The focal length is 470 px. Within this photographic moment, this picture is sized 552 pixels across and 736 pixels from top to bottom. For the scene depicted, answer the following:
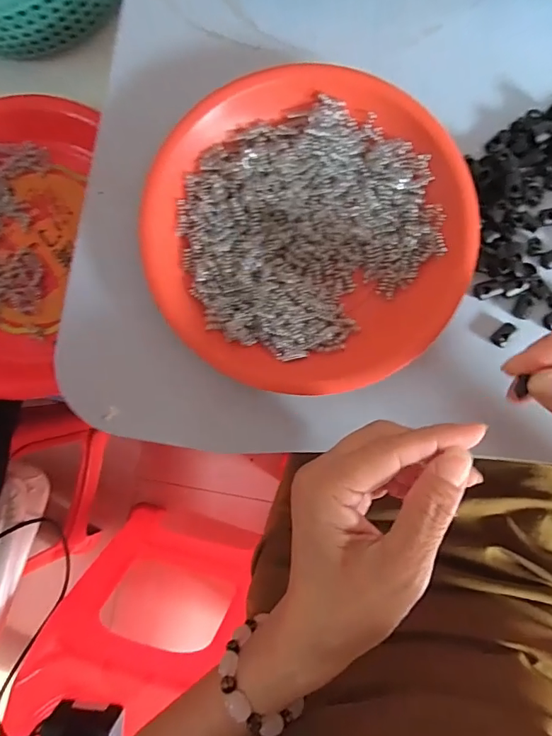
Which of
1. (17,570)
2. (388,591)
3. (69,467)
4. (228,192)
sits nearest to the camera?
(388,591)

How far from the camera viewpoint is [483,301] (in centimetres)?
30.0

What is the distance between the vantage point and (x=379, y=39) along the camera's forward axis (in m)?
0.312

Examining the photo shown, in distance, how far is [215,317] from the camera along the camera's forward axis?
28.1 cm

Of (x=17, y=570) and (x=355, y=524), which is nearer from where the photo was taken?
(x=355, y=524)

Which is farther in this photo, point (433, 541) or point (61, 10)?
point (61, 10)

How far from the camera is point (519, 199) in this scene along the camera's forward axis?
28.9 cm

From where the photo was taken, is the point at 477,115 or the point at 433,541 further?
the point at 477,115

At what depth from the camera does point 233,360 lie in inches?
10.97

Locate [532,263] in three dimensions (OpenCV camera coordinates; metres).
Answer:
(0.163, -0.066, 0.296)

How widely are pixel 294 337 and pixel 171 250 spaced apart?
9.2 cm

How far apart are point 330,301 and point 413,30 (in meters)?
0.192

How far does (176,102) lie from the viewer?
0.310 metres

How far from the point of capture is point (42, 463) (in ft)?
2.414

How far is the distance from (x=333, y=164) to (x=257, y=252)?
0.074m

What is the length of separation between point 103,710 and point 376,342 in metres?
0.517

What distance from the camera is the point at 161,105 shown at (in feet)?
1.008

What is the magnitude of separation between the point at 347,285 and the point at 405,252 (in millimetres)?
41

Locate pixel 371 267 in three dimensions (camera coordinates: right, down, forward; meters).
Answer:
(0.060, -0.064, 0.295)

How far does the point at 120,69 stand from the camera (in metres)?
0.299

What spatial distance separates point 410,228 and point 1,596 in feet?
2.040

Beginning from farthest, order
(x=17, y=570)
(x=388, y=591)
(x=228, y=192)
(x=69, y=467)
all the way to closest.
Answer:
(x=69, y=467) → (x=17, y=570) → (x=228, y=192) → (x=388, y=591)

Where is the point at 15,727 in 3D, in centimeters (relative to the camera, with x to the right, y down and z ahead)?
(-29.0, 40.0, 51.9)
